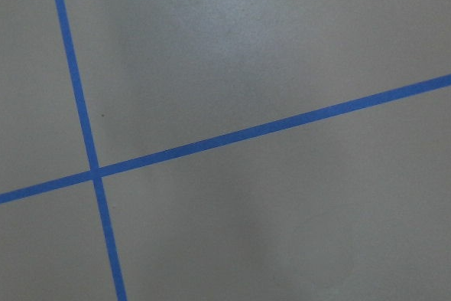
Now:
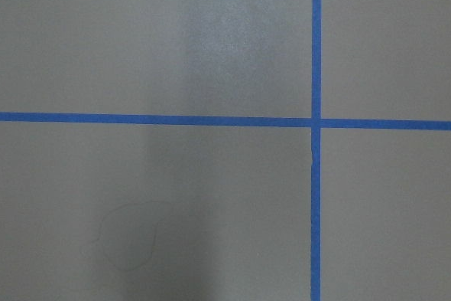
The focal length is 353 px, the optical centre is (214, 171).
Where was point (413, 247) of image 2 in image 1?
out of view
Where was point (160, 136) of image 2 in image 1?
[323, 133]
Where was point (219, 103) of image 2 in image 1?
[380, 75]
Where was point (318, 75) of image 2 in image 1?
out of view
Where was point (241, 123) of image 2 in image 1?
[413, 91]
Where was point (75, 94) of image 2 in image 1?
[213, 114]
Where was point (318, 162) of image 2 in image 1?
out of view
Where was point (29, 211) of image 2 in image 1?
[206, 253]
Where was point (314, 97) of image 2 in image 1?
out of view
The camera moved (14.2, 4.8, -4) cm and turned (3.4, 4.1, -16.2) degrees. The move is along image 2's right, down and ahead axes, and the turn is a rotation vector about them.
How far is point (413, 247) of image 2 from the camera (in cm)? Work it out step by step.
Match in image 1: out of view, so can't triangulate
Estimated depth ~ 36.1 cm
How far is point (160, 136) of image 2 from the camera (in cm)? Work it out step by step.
Match in image 1: (323, 133)
Lens distortion: small
Corrected for the turn = (323, 133) rotated by (-3.4, -4.1, 16.2) degrees = (299, 182)
Shift in x = 299 - 160 = 139 px
Pixels from centre = 299 - 214 = 85 px
Depth = (focal length * move right - pixels from centre * move ahead) / shift = (353 * 14.2 - 85 * (-4)) / 139 = (5012.6 - (-340)) / 139 = 5352.6 / 139 = 38.5 cm
